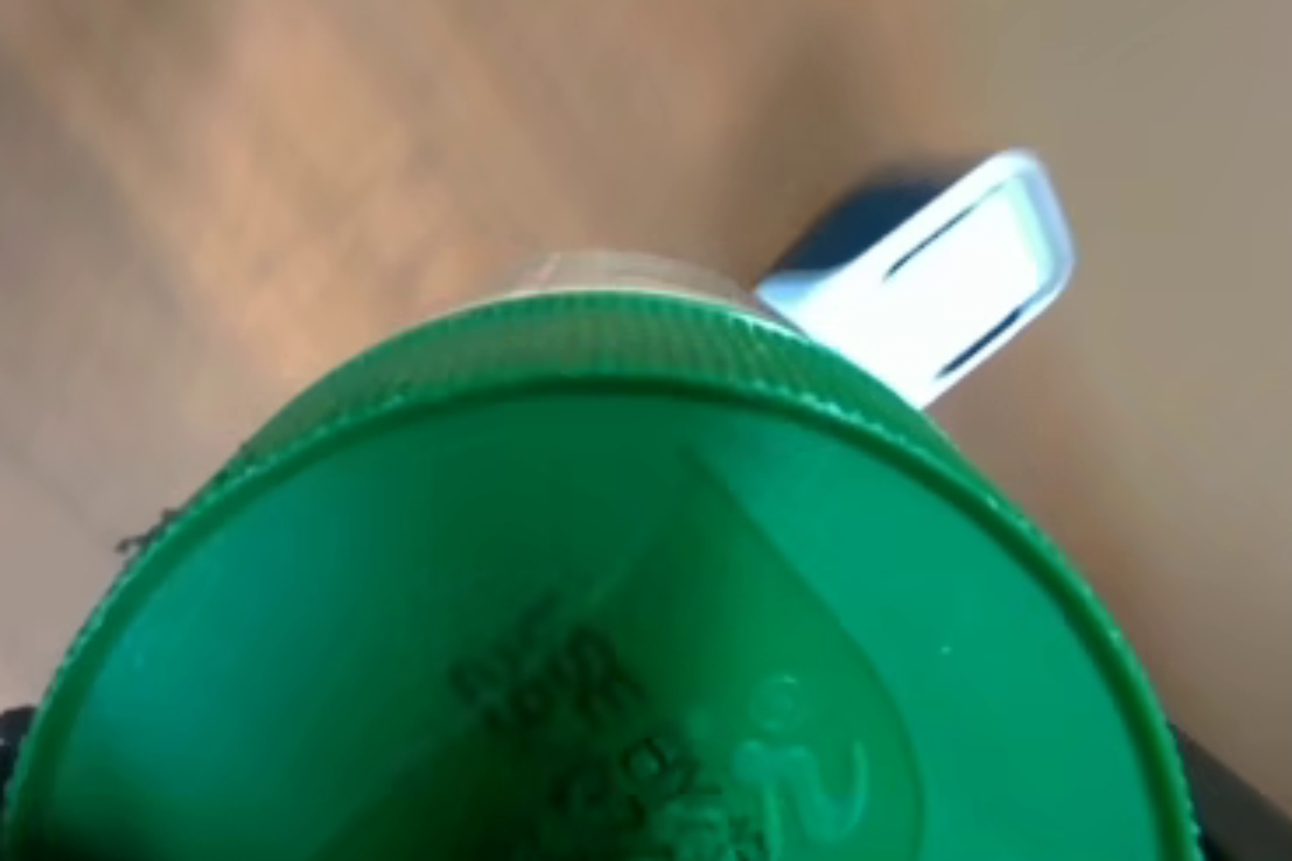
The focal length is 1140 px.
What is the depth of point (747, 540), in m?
0.068
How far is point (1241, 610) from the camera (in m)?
0.773
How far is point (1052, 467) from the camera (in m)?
0.729
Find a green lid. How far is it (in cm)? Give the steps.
Position in the image: (596, 642)
Edges: (99, 612), (1101, 612)
Apparent size = 1101 - 99 = 1002 px
Physical size ~ 6.0 cm
Distance from the camera = focal length * physical size / apparent size = 1140 * 6.0 / 1002 = 6.8 cm
